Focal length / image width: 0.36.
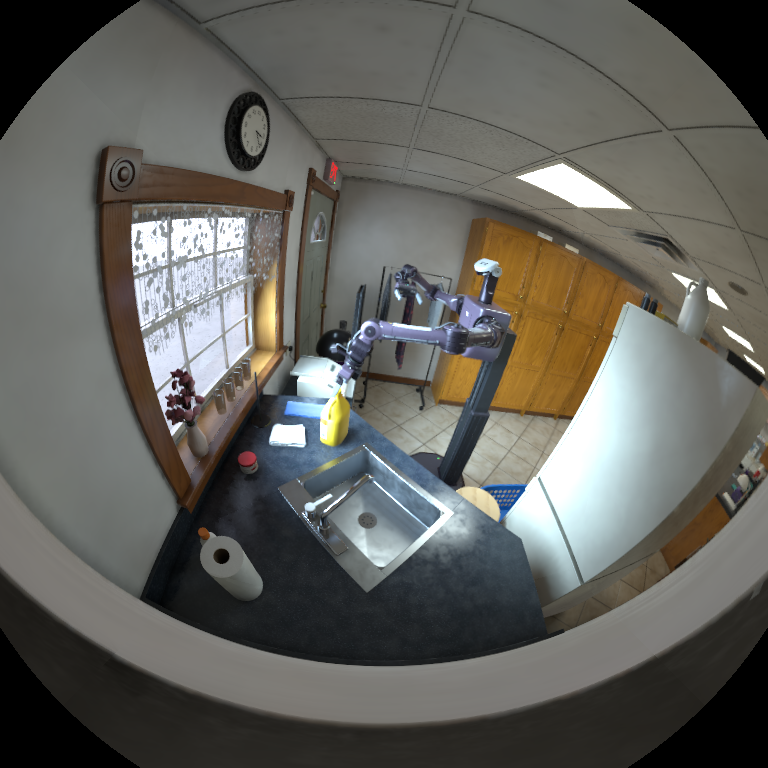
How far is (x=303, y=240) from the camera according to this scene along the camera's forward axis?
5.142 feet

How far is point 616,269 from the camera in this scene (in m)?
2.570

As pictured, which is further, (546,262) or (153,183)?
(546,262)

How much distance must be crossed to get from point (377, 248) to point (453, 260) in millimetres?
835

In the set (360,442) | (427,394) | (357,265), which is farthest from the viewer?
(427,394)

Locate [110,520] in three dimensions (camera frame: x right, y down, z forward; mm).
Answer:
(-619, 309, 339)

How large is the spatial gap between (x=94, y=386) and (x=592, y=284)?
3.689 m

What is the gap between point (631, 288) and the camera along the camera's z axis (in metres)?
2.249

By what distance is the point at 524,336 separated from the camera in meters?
2.669

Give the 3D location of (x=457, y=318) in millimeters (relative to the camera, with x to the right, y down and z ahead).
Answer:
(773, -689, 2757)

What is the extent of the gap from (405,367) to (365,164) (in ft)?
7.716

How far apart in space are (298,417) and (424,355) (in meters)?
2.302

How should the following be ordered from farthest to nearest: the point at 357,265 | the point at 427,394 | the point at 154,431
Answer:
the point at 427,394
the point at 357,265
the point at 154,431

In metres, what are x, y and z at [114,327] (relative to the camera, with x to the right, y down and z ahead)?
(-0.544, -0.114, 0.353)

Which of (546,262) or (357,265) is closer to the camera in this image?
(546,262)

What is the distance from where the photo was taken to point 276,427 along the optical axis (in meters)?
1.149

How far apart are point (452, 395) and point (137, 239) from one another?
119.72 inches

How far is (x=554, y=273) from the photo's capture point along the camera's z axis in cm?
228.8

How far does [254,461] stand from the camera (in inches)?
36.63

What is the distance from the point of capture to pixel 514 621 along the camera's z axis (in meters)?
0.563

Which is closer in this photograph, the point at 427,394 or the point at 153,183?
the point at 153,183

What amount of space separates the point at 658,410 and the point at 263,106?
169.2 cm

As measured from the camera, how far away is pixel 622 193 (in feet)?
2.378
